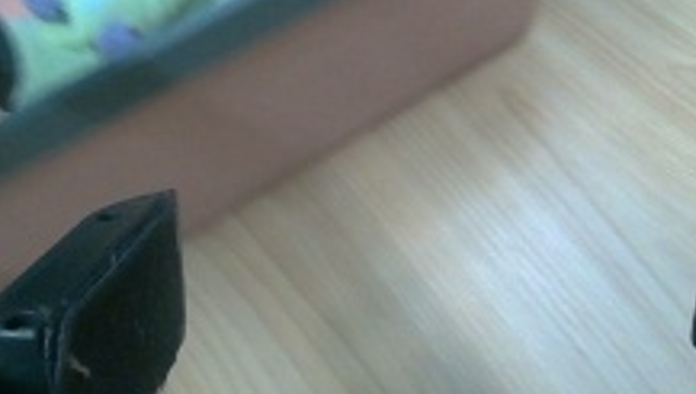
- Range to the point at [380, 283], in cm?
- approximately 22.2 centimeters
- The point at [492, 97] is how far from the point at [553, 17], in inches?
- approximately 1.8 inches
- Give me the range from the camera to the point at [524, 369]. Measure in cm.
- approximately 20.1 centimeters
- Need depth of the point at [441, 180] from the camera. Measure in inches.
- approximately 9.4 inches
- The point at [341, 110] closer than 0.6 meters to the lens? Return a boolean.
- true
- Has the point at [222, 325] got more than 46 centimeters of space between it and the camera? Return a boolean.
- false
